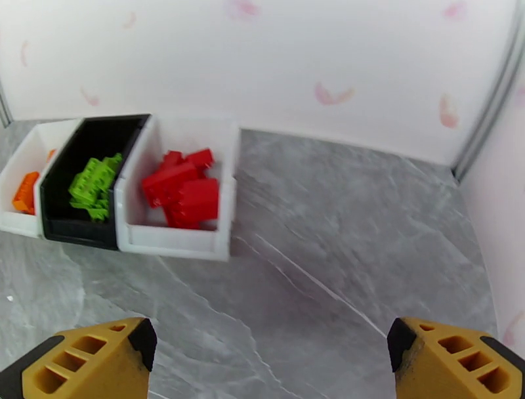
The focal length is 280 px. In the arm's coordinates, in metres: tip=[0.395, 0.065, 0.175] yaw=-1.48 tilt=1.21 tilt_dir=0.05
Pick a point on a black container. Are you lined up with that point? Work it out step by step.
Black container: pixel (101, 138)
Going straight down, the gripper lands at: (252, 377)
Offset right in the image ≈ -0.238 m
Offset up in the image ≈ 0.275 m
Image right, in the arm's axes = (cos(yaw), sin(yaw)) = (cos(-1.48), sin(-1.48)) = (0.091, -0.996)
Image up, in the arm's axes = (-sin(yaw), cos(yaw)) = (0.996, 0.091)
Move = offset right · image right + offset up · image up = -0.238 · (0.091, -0.996) + 0.275 · (0.996, 0.091) = (0.252, 0.262) m
New position = tip + move = (0.395, 0.065) + (0.252, 0.262) = (0.647, 0.327) m
Distance to move = √(0.252² + 0.262²) = 0.364 m
Lined up (within 0.02 m)? 0.364 ≥ 0.02, so no
